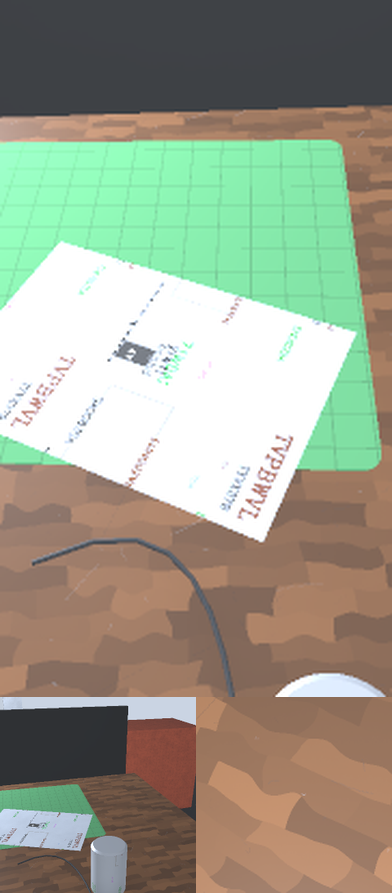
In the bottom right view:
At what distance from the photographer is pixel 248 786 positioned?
16.6cm

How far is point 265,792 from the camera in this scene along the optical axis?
0.165 m

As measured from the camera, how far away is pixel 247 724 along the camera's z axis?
6.74 inches

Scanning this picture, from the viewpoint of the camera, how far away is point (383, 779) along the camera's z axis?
161mm
